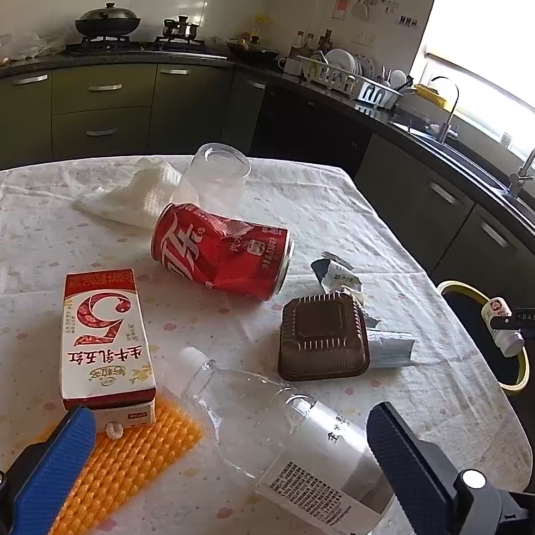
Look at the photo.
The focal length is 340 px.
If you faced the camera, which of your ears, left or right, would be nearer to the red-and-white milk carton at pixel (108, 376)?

right

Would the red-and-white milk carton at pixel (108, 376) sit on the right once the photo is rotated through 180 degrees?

yes

